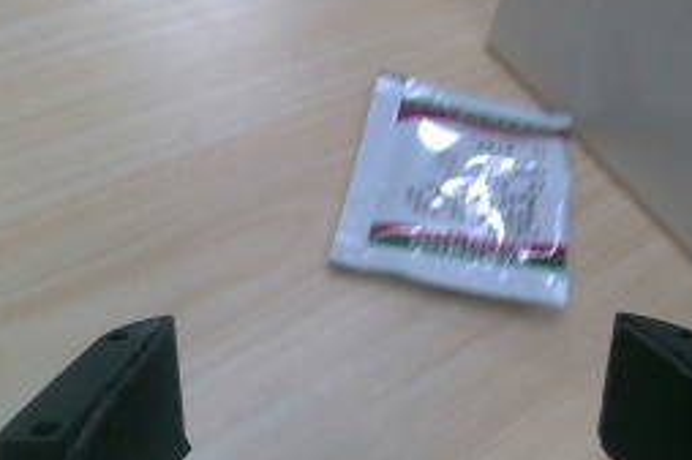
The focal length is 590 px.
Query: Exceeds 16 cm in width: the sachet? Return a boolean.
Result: False
